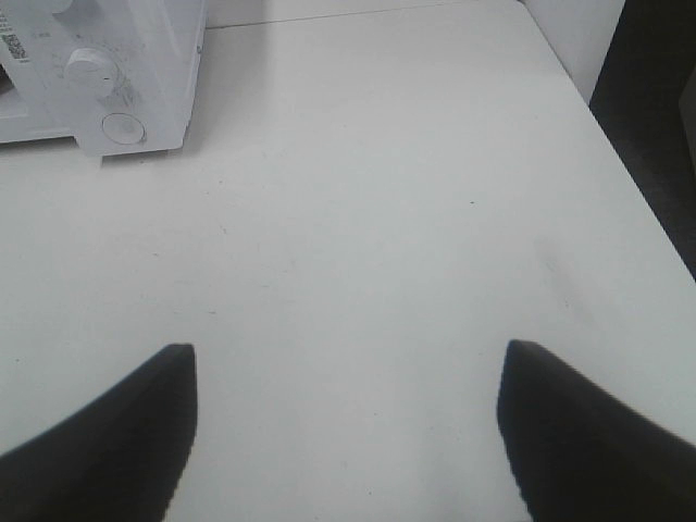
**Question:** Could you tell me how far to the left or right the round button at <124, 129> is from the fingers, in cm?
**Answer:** left 19.4

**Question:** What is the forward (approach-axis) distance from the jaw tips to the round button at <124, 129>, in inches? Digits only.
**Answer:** 15.8

